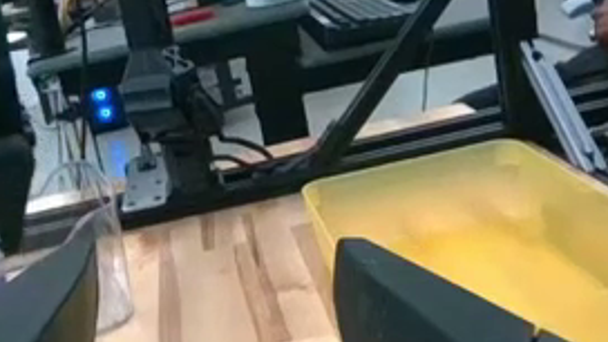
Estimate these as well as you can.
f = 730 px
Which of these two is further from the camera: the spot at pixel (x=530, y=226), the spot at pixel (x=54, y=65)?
The spot at pixel (x=54, y=65)
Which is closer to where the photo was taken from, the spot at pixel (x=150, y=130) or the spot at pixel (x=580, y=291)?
The spot at pixel (x=580, y=291)
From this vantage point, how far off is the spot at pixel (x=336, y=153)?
0.789 m
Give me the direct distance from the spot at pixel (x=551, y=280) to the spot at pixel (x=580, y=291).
0.120 m
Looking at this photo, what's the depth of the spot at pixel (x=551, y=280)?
0.563 m
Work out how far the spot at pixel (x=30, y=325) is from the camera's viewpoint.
0.072 m
